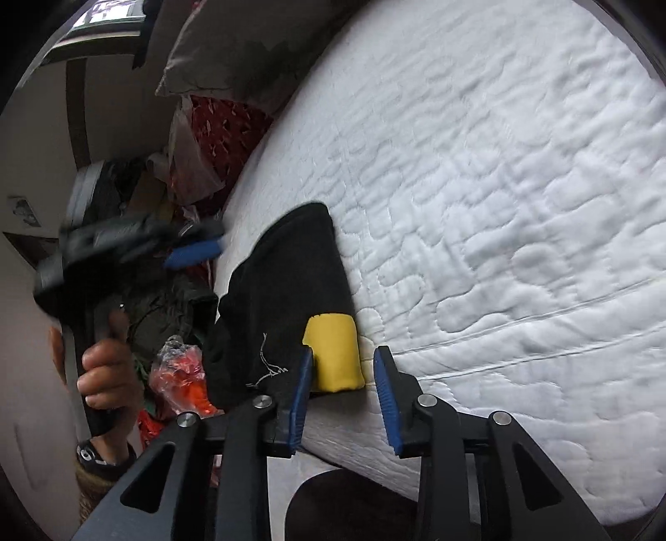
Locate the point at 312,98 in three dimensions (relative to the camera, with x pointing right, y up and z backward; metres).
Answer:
(-0.037, 0.255, -0.284)

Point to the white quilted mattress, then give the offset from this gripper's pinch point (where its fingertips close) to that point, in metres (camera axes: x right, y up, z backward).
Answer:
(499, 187), offset (0.066, 0.077, 0.042)

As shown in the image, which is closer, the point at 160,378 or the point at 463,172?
the point at 463,172

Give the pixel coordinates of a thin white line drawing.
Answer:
(271, 368)

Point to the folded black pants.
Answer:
(282, 299)

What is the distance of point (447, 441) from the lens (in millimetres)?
56

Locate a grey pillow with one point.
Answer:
[233, 46]

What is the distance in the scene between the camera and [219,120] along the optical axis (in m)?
0.487

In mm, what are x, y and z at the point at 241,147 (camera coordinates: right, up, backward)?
(-261, 362, -573)

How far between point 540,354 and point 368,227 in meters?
0.118

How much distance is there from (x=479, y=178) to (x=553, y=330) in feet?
0.232

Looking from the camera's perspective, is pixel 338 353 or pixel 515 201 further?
pixel 338 353

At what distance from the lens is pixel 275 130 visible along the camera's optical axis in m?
0.413

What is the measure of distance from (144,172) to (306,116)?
2.997 ft

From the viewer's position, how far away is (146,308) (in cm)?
63.7

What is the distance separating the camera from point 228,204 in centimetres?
67.1

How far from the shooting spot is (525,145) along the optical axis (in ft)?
0.253

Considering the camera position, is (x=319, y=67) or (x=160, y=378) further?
(x=160, y=378)

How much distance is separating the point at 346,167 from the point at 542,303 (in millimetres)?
168

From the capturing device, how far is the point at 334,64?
246 millimetres

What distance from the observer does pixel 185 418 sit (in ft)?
0.209
